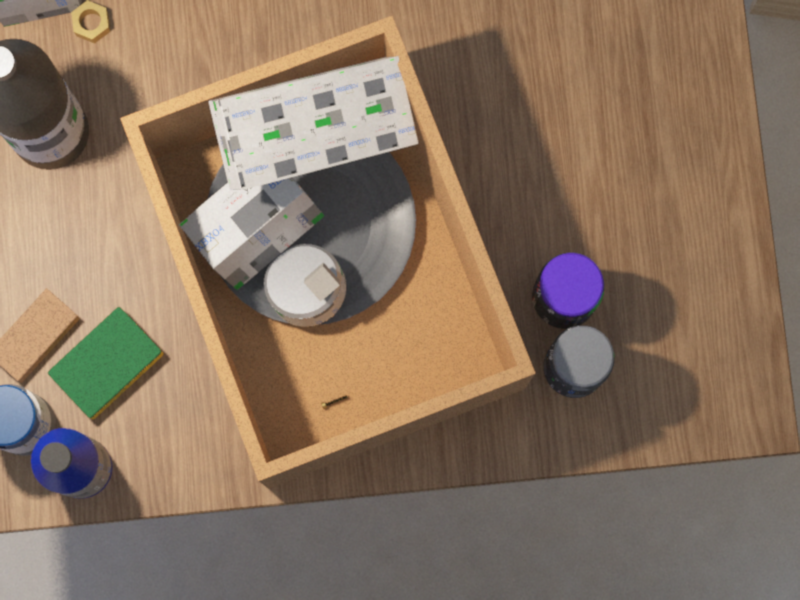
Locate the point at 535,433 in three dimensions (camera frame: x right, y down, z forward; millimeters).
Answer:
(148, 146, 2303)

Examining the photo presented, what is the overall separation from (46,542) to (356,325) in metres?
0.85

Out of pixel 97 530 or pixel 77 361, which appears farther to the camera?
pixel 97 530

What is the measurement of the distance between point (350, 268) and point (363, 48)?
0.25 m

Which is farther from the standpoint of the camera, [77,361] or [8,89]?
[77,361]

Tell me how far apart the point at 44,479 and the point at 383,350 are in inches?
15.74

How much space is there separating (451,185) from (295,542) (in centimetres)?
94.1

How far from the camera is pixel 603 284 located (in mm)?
2243

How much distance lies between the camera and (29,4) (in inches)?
90.61

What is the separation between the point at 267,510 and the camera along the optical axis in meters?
2.97

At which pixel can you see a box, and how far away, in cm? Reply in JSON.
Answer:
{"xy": [35, 335], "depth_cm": 229.1}

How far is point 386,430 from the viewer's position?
6.996 feet

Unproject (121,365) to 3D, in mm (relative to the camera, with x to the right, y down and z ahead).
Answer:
(-301, 71, 2284)

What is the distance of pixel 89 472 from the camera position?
7.093ft

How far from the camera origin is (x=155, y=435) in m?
2.30

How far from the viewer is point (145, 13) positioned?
2.37 m

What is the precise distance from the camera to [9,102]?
2084 mm

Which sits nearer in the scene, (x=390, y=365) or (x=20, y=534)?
(x=390, y=365)
